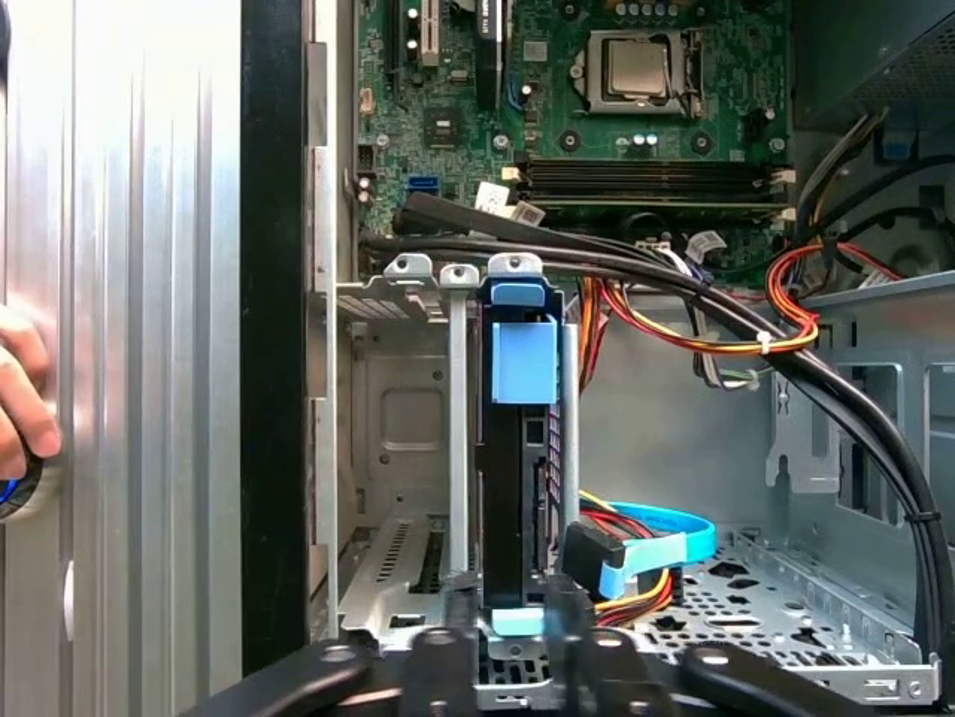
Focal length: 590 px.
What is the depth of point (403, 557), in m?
0.262
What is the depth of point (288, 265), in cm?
17.0
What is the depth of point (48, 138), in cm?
34.3
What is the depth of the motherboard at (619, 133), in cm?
33.3
